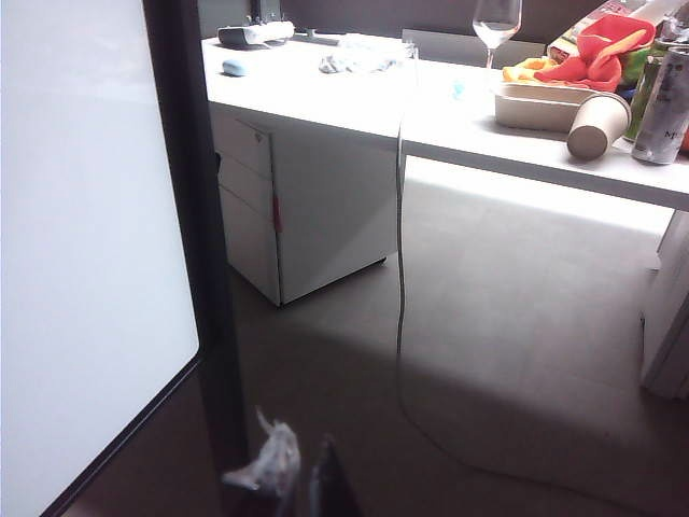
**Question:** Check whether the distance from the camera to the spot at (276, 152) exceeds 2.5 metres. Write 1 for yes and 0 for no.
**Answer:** 0

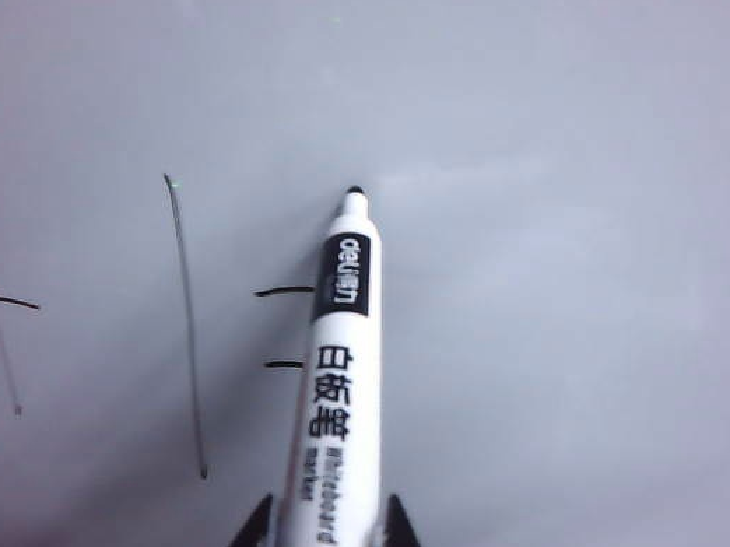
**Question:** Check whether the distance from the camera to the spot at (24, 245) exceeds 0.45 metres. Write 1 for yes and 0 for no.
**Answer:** 0

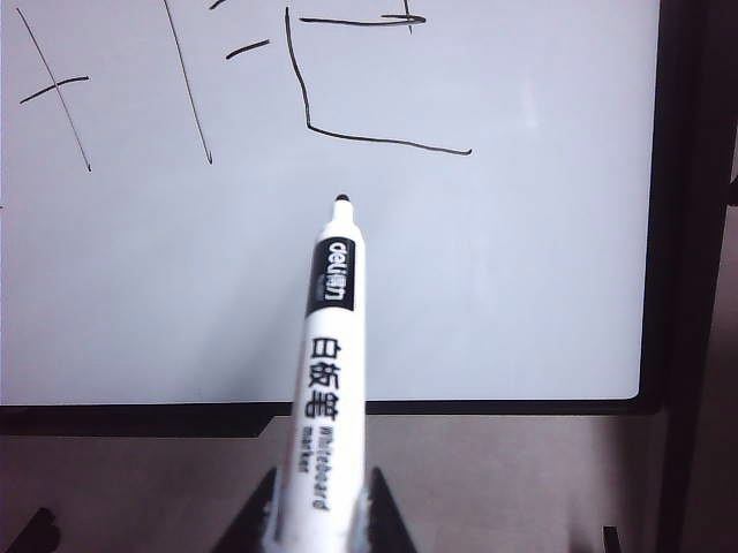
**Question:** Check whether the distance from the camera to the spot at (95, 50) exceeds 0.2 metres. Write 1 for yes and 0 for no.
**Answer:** 1

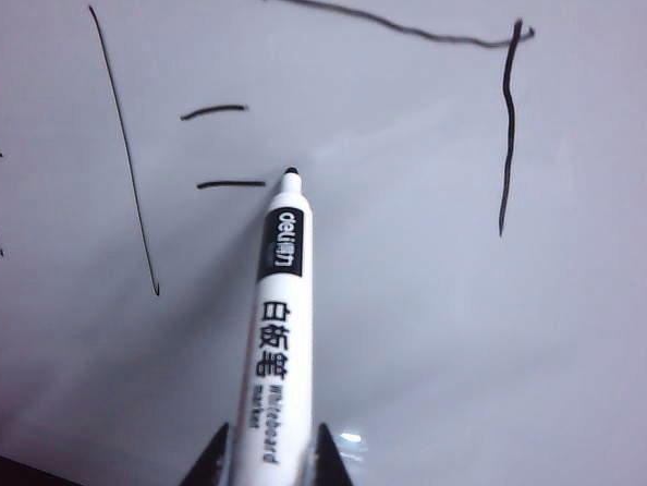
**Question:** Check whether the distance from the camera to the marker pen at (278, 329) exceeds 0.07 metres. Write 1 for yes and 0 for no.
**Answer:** 1

